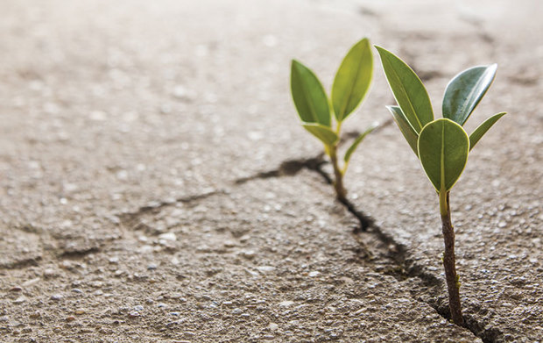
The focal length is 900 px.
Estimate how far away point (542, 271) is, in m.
0.449
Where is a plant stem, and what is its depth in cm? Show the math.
Pixel: (450, 260)
Edges: (443, 191), (457, 325)
Apparent span = sqrt((457 - 443)^2 + (325 - 191)^2) = 135 px
True span: about 6.0 cm
Depth = focal length * true span / apparent span = 900 * 6.0 / 135 = 40.0 cm
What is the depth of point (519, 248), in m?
0.468
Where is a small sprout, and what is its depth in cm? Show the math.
Pixel: (439, 139)
Edges: (397, 57), (462, 323)
Apparent span = sqrt((462 - 397)^2 + (323 - 57)^2) = 274 px
True span: about 12.0 cm
Depth = focal length * true span / apparent span = 900 * 12.0 / 274 = 39.4 cm
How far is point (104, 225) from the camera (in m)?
0.520
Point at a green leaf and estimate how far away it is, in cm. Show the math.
Pixel: (407, 90)
Edges: (377, 46), (426, 124)
Apparent span = sqrt((426 - 377)^2 + (124 - 46)^2) = 92 px
True span: about 4.1 cm
Depth = focal length * true span / apparent span = 900 * 4.1 / 92 = 40.1 cm
